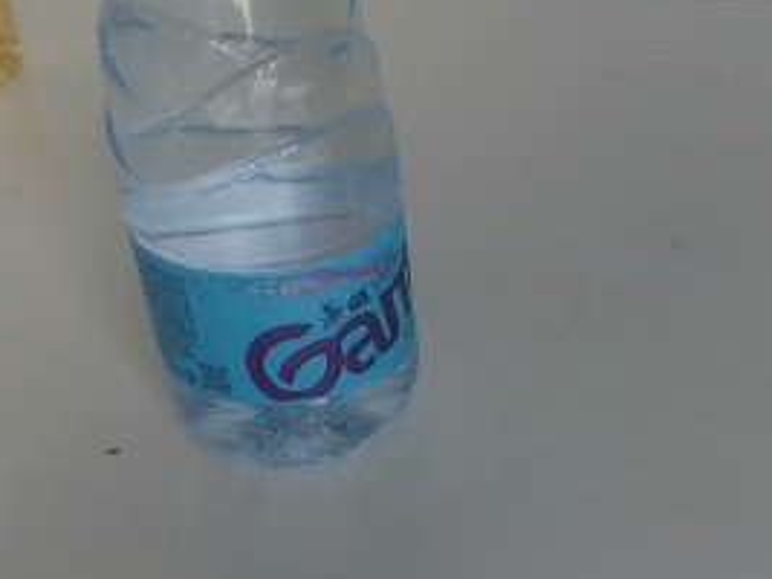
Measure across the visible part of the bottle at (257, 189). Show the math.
Actual size ≈ 6.1 cm
Edge pixels: (124, 204), (397, 174)
Apparent size = sqrt((397 - 124)^2 + (204 - 174)^2) = 275 px
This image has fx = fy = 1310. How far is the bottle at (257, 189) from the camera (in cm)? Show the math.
Distance = focal length * actual size / apparent size = 1310 * 6.1 / 275 = 29.1 cm
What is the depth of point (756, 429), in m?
0.360
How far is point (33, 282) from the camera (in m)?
0.412
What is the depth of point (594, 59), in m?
0.547
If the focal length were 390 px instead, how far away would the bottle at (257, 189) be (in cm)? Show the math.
Distance = focal length * actual size / apparent size = 390 * 6.1 / 275 = 8.7 cm
